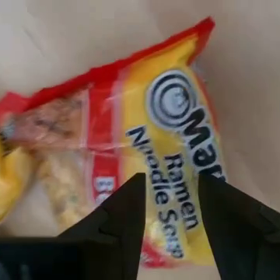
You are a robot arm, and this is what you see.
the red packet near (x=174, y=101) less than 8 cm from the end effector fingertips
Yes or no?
Yes
